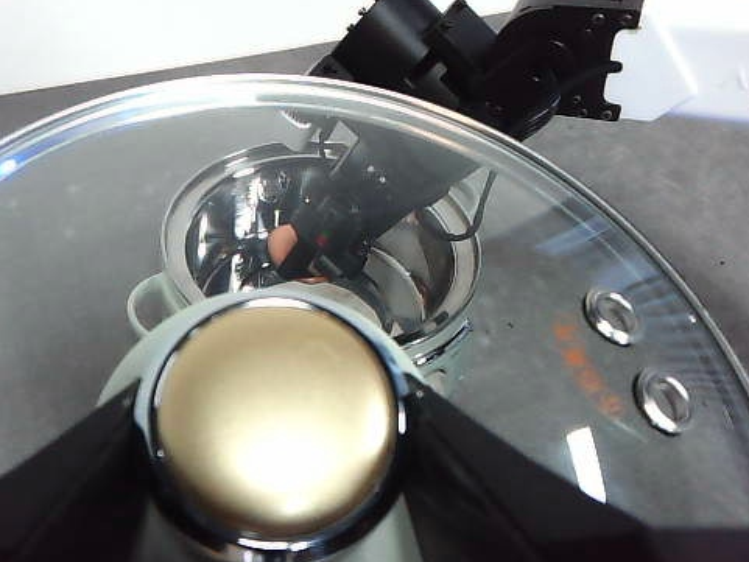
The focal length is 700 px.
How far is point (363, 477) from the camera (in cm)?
9.9
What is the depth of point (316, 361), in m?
0.107
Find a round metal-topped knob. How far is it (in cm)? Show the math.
Pixel: (273, 399)
Edges: (154, 420), (396, 420)
Size in pixels = 396 − 154 = 242 px
Real size ≈ 3.6 cm
Distance from the camera = focal length × real size / size in pixels = 700 × 3.6 / 242 = 10.4 cm
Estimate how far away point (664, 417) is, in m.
0.220
